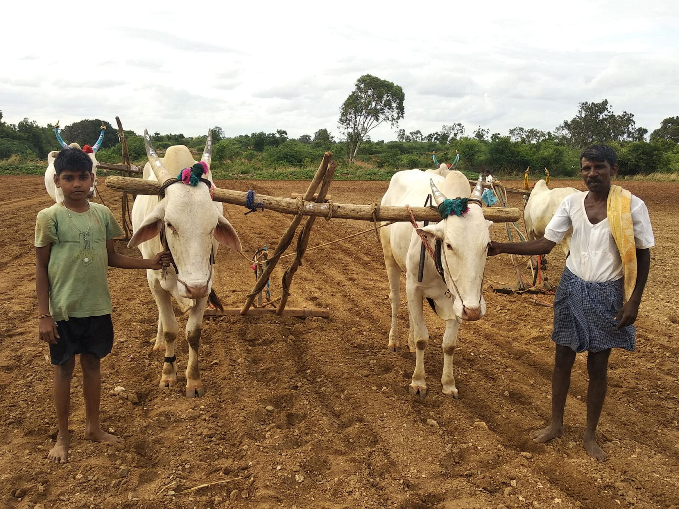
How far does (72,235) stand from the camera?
3.15m

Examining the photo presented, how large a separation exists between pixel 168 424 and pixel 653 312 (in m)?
6.56

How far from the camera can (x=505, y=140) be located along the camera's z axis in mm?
32688

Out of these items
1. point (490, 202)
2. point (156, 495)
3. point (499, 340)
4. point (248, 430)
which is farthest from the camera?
point (490, 202)

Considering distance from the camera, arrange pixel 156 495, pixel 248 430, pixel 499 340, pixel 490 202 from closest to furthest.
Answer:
pixel 156 495
pixel 248 430
pixel 499 340
pixel 490 202

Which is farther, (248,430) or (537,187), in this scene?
(537,187)

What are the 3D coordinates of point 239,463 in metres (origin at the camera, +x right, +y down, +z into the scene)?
(-0.70, 1.48, 3.31)

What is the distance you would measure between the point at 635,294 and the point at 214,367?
3.84m

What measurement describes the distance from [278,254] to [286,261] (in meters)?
4.54

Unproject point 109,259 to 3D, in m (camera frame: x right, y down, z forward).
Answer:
(-1.70, 0.04, 3.46)

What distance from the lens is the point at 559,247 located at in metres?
11.2

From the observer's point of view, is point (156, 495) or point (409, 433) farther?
point (409, 433)

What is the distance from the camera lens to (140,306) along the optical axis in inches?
259

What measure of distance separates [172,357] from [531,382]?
3.58 meters

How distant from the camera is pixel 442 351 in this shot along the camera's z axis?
5.11m

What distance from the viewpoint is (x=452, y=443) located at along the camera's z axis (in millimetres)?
3666

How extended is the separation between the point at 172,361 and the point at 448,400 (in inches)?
104

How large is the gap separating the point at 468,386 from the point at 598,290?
68.4 inches

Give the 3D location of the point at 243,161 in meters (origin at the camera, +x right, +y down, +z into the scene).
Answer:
(-7.84, -7.63, 38.34)

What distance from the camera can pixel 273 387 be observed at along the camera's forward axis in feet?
14.7

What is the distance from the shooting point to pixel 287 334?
580 cm

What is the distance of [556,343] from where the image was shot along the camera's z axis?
3674 mm
